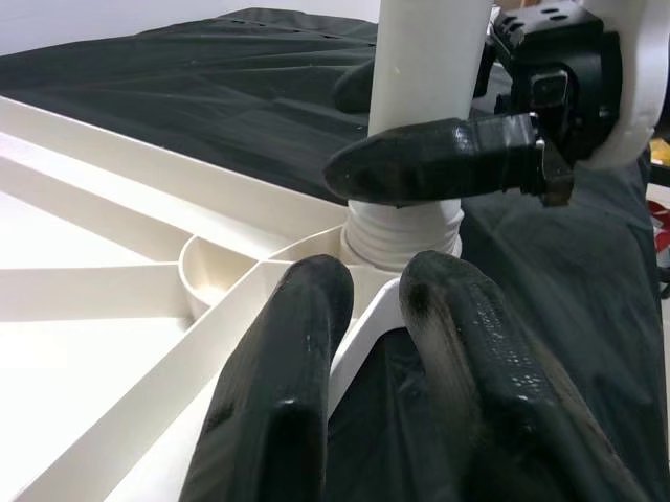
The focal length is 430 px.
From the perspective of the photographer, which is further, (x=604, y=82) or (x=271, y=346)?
(x=604, y=82)

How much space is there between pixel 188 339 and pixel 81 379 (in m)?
0.049

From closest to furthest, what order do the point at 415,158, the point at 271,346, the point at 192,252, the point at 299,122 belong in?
the point at 271,346, the point at 415,158, the point at 192,252, the point at 299,122

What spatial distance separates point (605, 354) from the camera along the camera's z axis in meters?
0.190

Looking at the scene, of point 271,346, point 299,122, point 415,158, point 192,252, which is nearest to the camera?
point 271,346

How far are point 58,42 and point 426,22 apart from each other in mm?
541

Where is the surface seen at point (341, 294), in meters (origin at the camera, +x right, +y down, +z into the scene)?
(0.001, 0.010, 0.091)

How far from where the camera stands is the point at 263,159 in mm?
314

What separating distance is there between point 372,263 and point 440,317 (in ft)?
0.358

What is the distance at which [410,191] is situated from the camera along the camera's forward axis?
14.3cm

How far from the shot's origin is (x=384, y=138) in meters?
0.146

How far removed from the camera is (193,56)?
0.500m

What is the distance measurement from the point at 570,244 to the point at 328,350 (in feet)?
0.743

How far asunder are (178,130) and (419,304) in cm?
30.7

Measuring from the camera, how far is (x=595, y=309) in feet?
0.693

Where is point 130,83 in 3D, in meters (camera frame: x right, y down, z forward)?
(-0.206, -0.164, 0.422)

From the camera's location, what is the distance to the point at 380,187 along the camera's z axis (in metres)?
0.147

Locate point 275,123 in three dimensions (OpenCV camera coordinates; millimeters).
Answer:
(-53, -105, 360)

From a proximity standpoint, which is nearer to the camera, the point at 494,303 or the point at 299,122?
the point at 494,303

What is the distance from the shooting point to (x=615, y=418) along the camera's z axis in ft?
0.545

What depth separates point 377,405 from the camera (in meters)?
0.164

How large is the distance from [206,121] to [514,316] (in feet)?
1.106

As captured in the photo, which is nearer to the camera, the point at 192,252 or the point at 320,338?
the point at 320,338
